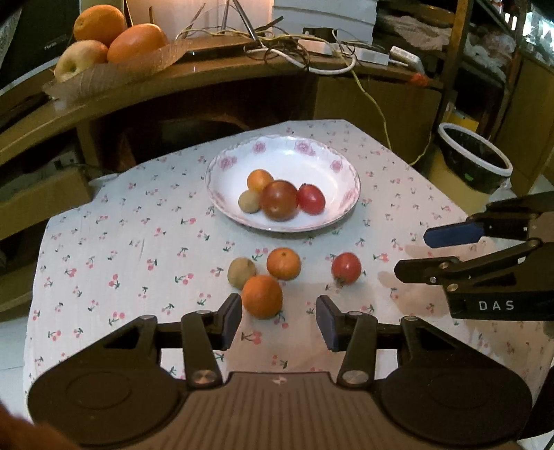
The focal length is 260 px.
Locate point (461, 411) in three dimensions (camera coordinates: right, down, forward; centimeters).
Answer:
(4.2, 3.9, 3.8)

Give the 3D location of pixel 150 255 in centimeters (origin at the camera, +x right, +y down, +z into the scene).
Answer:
(-13.7, 1.7, 25.0)

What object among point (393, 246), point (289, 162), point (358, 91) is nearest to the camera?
point (393, 246)

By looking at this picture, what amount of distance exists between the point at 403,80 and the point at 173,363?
0.703m

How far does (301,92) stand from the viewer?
1.504 ft

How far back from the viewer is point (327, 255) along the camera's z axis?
265 mm

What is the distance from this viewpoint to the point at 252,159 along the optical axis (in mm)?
347

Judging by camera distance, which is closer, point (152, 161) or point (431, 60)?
point (152, 161)

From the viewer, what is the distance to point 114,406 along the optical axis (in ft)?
0.135

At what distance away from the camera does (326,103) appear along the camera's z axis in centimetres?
45.4

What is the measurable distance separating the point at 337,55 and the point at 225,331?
65.5cm

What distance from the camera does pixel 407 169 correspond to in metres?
0.381

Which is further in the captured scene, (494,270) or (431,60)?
(431,60)

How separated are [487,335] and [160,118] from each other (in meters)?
0.567

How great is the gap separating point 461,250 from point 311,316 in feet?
0.721

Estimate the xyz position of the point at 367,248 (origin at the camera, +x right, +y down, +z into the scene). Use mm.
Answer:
(98, 9, 272)

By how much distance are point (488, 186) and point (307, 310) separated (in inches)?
25.24

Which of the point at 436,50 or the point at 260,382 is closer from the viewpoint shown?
the point at 260,382

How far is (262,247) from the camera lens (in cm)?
26.9

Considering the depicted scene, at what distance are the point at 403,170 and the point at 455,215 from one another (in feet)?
0.380

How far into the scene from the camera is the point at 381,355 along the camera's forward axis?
0.195 m

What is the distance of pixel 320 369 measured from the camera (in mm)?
189

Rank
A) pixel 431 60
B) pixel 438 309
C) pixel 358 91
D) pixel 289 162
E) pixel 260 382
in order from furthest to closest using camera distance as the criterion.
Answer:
1. pixel 431 60
2. pixel 358 91
3. pixel 289 162
4. pixel 438 309
5. pixel 260 382
